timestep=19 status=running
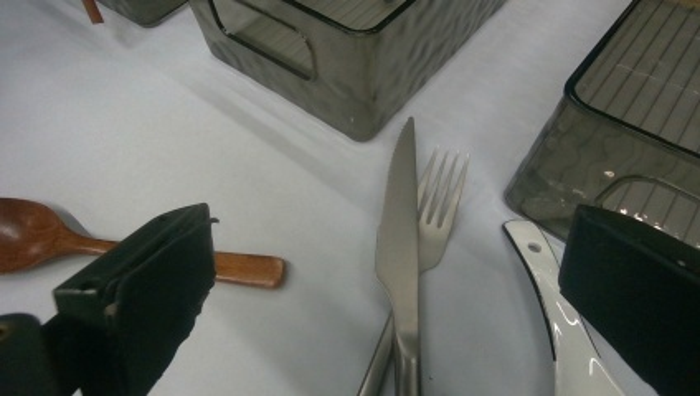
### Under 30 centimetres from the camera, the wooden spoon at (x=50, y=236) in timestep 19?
Yes

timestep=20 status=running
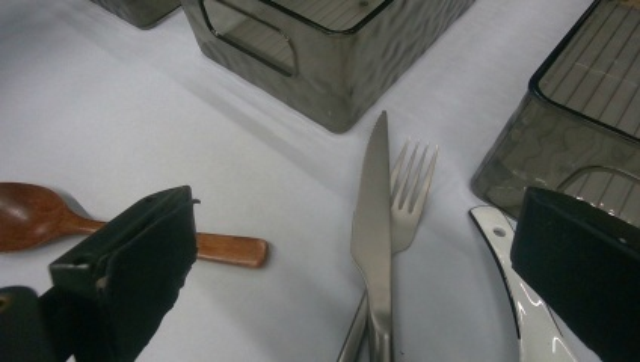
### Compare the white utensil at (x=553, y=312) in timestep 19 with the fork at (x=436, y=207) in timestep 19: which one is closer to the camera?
The white utensil

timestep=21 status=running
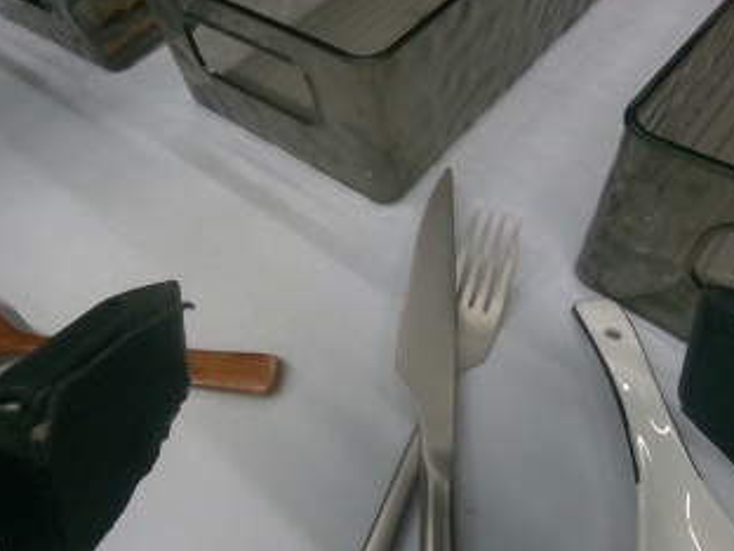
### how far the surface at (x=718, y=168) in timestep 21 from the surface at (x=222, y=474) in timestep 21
Approximately 17.7 centimetres

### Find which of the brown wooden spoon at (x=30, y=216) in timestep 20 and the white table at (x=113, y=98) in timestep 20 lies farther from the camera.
The white table

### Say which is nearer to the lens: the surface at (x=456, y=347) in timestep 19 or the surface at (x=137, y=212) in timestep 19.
The surface at (x=456, y=347) in timestep 19

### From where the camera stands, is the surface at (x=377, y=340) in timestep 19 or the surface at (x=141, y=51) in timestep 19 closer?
The surface at (x=377, y=340) in timestep 19

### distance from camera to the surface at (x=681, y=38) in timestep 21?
Approximately 27.5 centimetres

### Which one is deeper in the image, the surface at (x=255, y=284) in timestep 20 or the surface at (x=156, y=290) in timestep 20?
The surface at (x=255, y=284) in timestep 20

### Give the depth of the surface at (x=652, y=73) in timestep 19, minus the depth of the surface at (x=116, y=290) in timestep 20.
17.9 centimetres

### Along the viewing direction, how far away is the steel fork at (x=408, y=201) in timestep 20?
Approximately 18.6 centimetres

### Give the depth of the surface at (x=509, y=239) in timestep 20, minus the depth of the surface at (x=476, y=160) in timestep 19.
-4.6 centimetres

